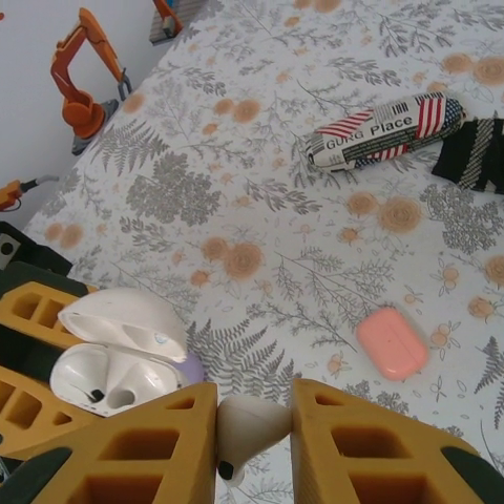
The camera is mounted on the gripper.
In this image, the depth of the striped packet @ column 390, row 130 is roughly 42.2 centimetres.
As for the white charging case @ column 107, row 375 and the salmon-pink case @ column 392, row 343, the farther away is the salmon-pink case.
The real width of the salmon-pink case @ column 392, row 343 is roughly 5.8 centimetres.
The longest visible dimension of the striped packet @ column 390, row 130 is 16.0 centimetres.
